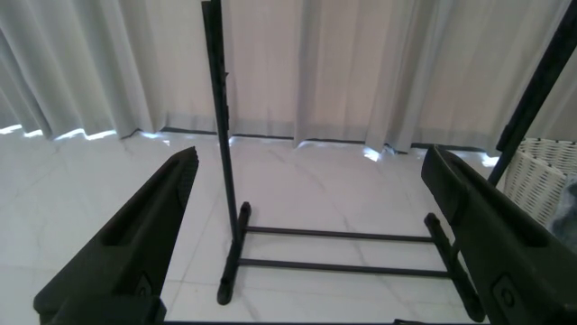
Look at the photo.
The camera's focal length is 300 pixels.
<question>Which is farther away in this picture, the surface at (116,253) or the surface at (391,180)?</question>
<answer>the surface at (391,180)</answer>
<question>how about the surface at (421,216), is it farther than 30 inches from the camera
Write 1 for yes and 0 for no.</question>
<answer>1</answer>
<question>Estimate depth: the surface at (86,228). Use inches.</question>
<answer>41.1 inches</answer>
<question>whats closer to the camera the surface at (312,215) or the surface at (460,282)</question>
<answer>the surface at (460,282)</answer>
<question>What's the distance between the surface at (245,259) and the surface at (421,216) in inches?</question>
<answer>27.8 inches</answer>
